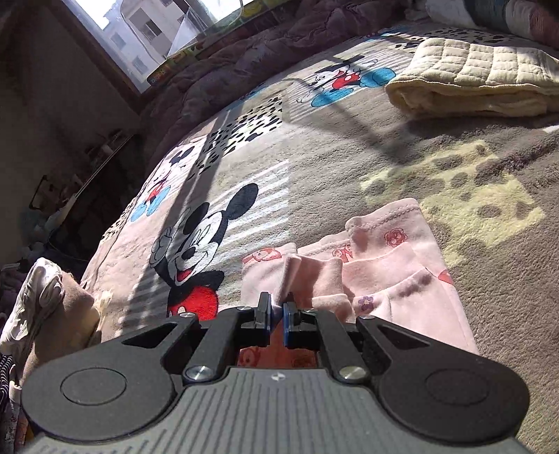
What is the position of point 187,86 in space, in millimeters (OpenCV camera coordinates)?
(-473, -796, 1165)

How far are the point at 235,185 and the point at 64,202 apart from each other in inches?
63.39

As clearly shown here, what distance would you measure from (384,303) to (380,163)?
0.504 ft

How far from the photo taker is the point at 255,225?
28.9 cm

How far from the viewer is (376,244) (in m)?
0.19

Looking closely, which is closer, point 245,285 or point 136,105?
point 245,285

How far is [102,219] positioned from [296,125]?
162.8cm

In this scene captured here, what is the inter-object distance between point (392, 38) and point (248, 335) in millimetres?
876

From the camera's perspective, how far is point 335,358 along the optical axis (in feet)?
0.20

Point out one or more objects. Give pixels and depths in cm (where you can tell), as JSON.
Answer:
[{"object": "pink garment", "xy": [384, 279], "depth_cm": 16.3}, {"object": "rumpled purple duvet", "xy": [280, 45], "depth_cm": 93.8}, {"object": "folded cream quilted blanket", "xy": [479, 77]}]

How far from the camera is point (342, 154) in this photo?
0.942 feet

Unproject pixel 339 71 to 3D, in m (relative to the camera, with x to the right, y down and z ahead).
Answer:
(0.160, -0.422, 0.555)

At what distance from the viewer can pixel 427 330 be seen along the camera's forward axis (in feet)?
0.41

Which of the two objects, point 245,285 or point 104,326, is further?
point 104,326

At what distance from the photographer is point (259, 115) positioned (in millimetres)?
630

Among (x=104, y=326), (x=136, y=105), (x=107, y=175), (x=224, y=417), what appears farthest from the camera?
(x=107, y=175)

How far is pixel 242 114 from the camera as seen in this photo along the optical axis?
748 mm

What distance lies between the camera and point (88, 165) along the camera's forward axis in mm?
1510
